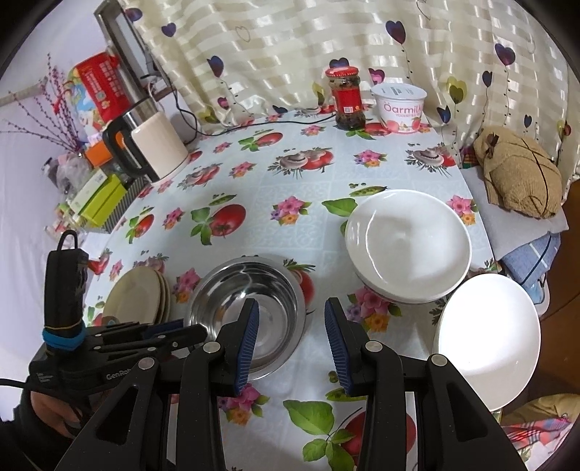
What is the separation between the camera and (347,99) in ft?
1.16

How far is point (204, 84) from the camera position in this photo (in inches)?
18.79

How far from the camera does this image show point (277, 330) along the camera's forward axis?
0.726 ft

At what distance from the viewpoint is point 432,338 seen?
168 mm

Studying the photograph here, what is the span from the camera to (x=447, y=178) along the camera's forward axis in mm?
269

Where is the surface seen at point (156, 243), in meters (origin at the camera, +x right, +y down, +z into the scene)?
(-0.255, -0.006, 0.375)

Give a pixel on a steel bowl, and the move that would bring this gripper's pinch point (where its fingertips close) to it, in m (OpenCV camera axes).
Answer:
(273, 314), offset (-0.018, 0.036, 0.101)

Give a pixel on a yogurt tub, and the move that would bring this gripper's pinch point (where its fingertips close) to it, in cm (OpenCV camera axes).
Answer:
(399, 109), offset (20.3, -29.1, 19.0)

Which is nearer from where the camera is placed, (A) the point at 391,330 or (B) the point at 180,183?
(A) the point at 391,330

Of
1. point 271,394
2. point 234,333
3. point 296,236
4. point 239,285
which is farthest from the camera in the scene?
point 296,236

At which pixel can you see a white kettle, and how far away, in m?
[156,145], 0.450 m

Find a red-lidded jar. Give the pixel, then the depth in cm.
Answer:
[346,98], 35.0 cm

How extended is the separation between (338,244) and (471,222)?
0.606 feet

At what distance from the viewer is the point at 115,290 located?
0.29 m

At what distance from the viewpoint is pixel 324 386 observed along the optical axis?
0.18 meters

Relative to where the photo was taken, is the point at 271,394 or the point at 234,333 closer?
the point at 234,333

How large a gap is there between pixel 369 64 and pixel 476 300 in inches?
21.25

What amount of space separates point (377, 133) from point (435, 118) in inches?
7.33

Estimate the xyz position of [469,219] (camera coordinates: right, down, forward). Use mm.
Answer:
(234, -35, 218)

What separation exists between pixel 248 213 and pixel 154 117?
39.5cm

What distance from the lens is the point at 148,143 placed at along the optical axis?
1.417ft
